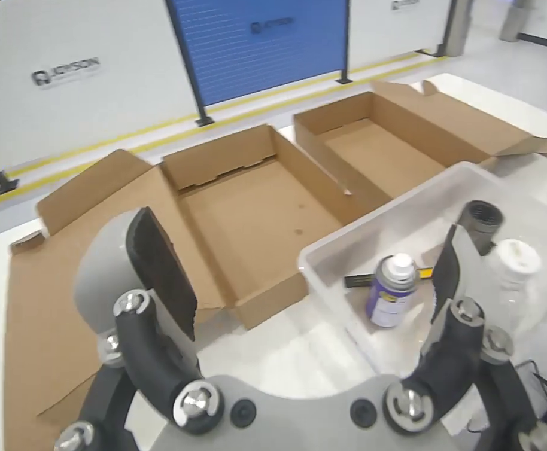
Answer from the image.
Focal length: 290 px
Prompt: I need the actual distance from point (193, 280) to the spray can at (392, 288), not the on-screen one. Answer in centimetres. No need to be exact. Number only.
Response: 22

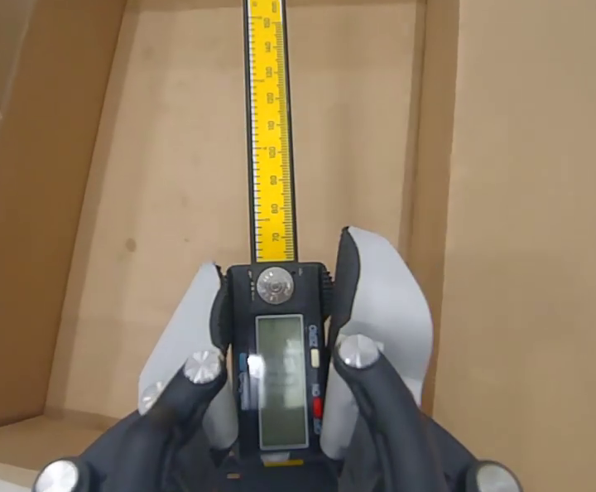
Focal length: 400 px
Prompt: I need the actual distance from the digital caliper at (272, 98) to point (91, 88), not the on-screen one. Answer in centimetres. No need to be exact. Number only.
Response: 17

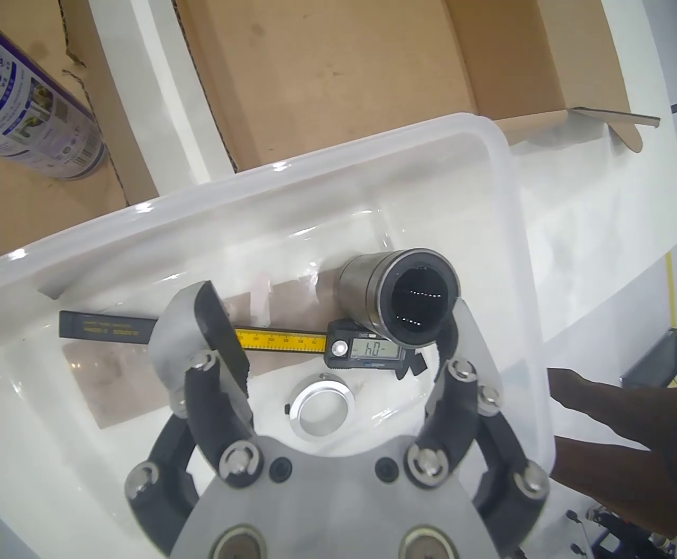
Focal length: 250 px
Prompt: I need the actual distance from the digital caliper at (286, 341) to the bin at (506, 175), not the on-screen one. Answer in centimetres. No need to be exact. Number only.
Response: 15

